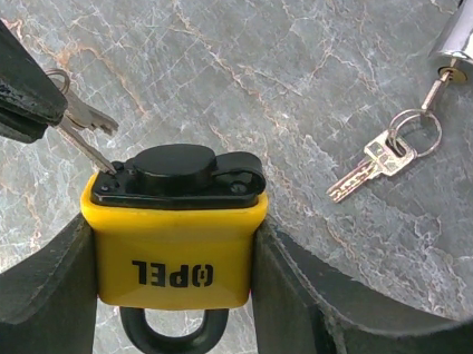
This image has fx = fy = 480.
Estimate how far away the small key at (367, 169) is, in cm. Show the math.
Real size ≈ 4.0 cm
Edges: (331, 198), (404, 141)
Size in pixels = √((404 − 331)² + (198 − 141)²) = 93 px
Depth = focal length × real size ÷ size in pixels = 480 × 4.0 ÷ 93 = 20.6 cm
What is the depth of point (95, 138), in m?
0.267
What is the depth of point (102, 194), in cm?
12.7
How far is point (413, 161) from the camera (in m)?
0.209
